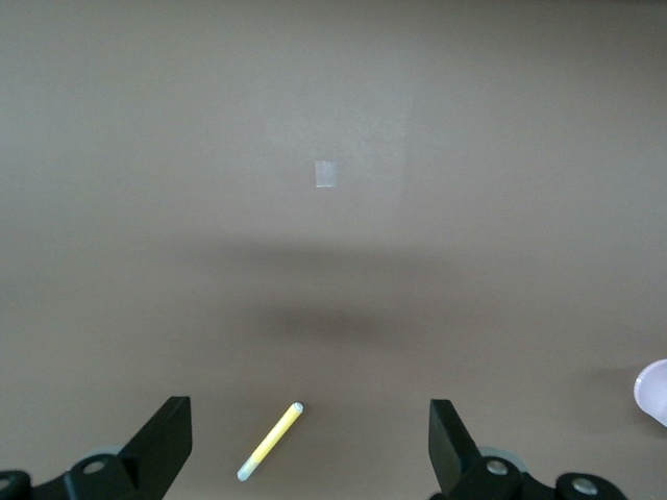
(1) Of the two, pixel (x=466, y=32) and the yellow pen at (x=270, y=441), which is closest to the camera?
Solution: Pixel (x=466, y=32).
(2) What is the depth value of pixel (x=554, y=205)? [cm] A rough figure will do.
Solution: 48 centimeters.
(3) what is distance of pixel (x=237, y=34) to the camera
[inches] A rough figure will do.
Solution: 18 inches.
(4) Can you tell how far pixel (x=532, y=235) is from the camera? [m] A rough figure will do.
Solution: 0.49 meters.
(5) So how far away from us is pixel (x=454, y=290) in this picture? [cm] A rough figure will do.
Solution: 50 centimeters.
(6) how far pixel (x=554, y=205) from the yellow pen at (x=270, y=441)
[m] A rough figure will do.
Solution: 0.46 meters.
